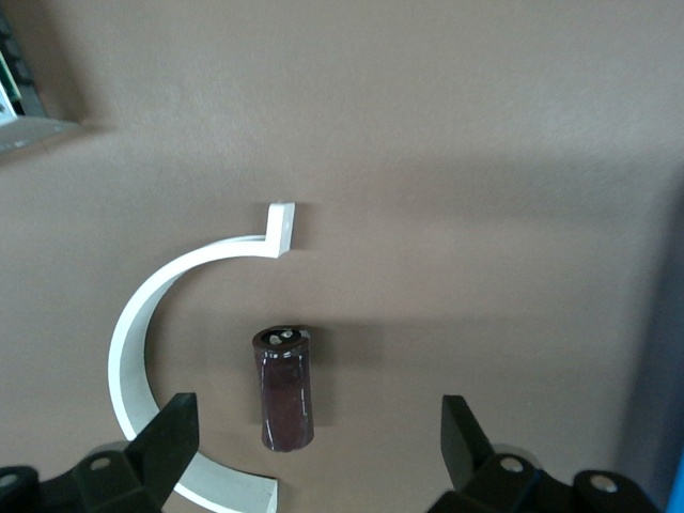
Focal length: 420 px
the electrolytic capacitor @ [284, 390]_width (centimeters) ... 2.6
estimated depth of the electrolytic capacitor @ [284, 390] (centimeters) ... 21.2
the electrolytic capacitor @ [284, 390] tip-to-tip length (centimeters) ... 6.6
